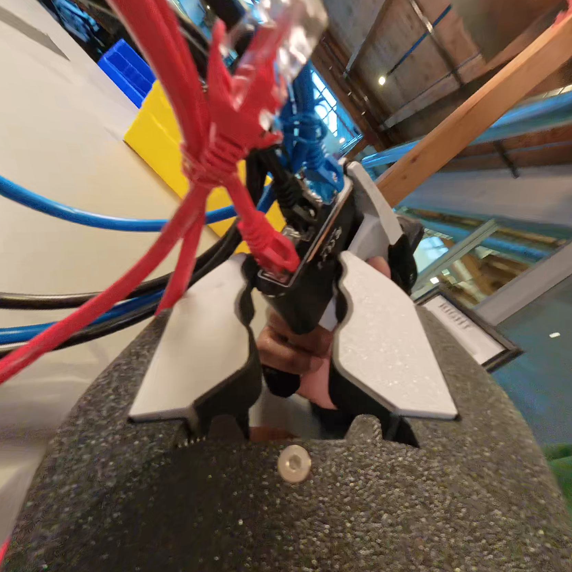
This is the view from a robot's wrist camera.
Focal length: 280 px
Question: Is the yellow bin @ [166, 139] in excess of 77 cm from the lens? Reply YES or NO.
Answer: NO

Question: Compute the depth of the black switch @ [308, 275] in camera coordinates. Measure in cm.
Answer: 13.2

Question: What's the camera's distance to the blue bin @ [127, 68], in cm?
Answer: 58.5

Question: Is the pale worktop @ [49, 147] or the spot at [423, 176] the nearer one?
Answer: pale worktop @ [49, 147]

Question: So how far away from us is the spot at [23, 488] in this picture, in cm?
Answer: 9.7

